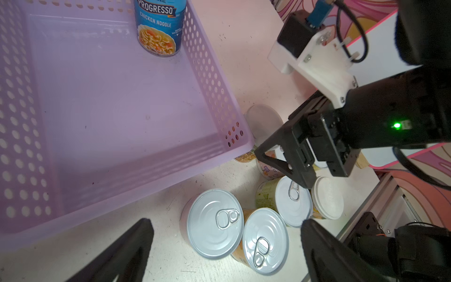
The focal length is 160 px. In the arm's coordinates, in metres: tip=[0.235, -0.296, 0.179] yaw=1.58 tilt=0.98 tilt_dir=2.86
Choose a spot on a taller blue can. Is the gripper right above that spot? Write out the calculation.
Taller blue can: pixel (158, 15)
Where the gripper would land: (190, 223)
Error right in the picture ≈ -0.084 m
Error up in the picture ≈ 0.286 m
Picture right, in the arm's axes = (cos(yaw), sin(yaw)) = (cos(1.58), sin(1.58)) = (-0.009, 1.000)
Picture up, in the arm's axes = (-sin(yaw), cos(yaw)) = (-1.000, -0.009)
Move = error right × picture right + error up × picture up = -0.084 × (-0.009, 1.000) + 0.286 × (-1.000, -0.009) = (-0.285, -0.087) m
Target = tip + move = (0.235, -0.296) + (-0.285, -0.087) = (-0.050, -0.383) m
Length of the move = √((-0.285)² + (-0.087)²) = 0.298 m
Lined up (within 0.02 m)? 0.298 ≥ 0.02, so no
